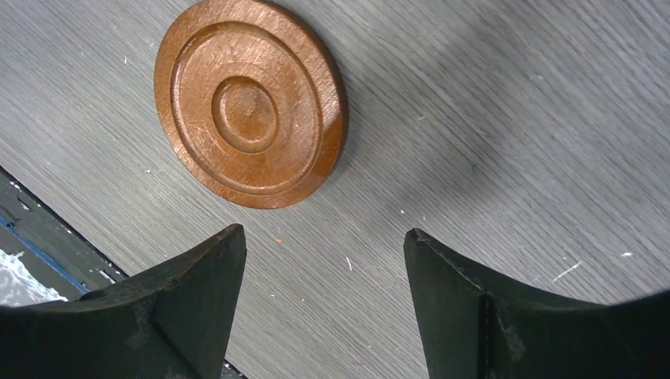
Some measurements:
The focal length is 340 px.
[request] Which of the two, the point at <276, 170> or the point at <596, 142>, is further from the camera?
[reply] That would be the point at <276, 170>.
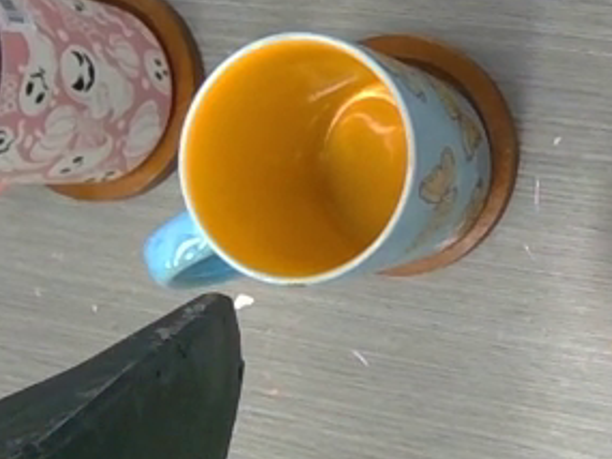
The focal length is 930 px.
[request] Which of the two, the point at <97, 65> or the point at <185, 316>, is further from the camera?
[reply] That would be the point at <97, 65>.
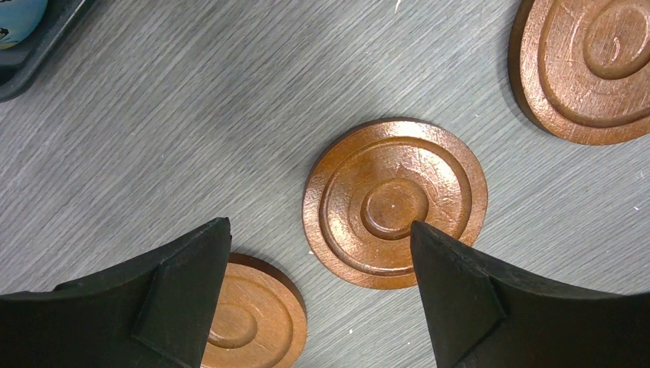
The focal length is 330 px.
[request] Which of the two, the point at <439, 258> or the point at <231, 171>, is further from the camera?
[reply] That would be the point at <231, 171>.
